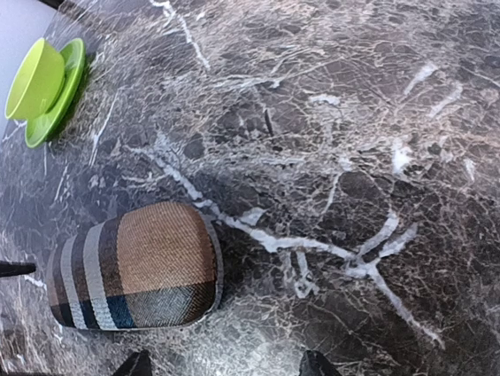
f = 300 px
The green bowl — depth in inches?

Roughly 11.0 in

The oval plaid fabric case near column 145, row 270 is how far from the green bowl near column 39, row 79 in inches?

Roughly 11.5 in

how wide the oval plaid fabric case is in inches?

Roughly 2.3 in

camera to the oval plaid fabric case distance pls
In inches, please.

Roughly 5.1 in

